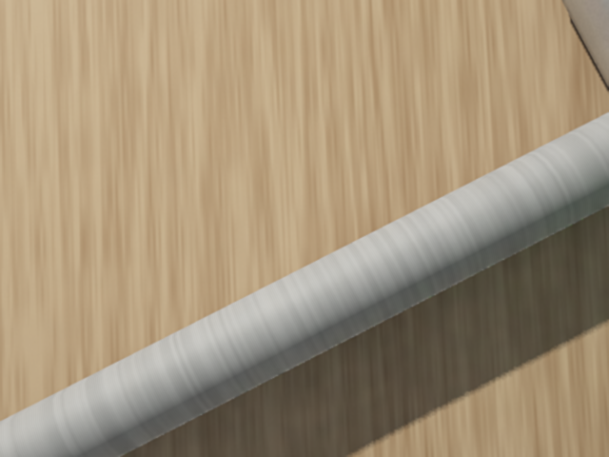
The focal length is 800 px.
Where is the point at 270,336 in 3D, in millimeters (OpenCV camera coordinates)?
(-9, 30, 225)

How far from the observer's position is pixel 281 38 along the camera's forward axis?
25.8 centimetres

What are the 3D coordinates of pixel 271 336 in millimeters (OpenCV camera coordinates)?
(-9, 30, 226)

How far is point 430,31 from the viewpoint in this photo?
0.848ft

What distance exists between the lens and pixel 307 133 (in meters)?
0.26

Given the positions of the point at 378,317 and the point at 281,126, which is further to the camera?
the point at 281,126

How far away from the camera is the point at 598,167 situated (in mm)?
230

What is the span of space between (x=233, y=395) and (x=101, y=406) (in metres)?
0.04

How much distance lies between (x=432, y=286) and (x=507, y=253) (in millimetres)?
24

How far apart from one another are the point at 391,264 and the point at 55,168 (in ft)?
0.36

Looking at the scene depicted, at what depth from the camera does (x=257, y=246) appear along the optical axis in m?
0.25

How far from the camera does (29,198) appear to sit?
9.97 inches

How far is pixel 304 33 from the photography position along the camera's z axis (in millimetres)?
258

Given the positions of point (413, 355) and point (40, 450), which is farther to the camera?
point (413, 355)

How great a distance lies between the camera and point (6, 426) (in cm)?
22.9

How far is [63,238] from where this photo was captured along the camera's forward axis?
252 mm

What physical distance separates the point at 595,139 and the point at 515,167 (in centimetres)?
2.4

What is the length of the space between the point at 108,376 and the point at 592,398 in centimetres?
14.7

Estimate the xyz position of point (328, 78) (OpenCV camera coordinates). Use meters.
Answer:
(0.008, -0.048, 0.257)

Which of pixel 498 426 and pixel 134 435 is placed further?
pixel 498 426
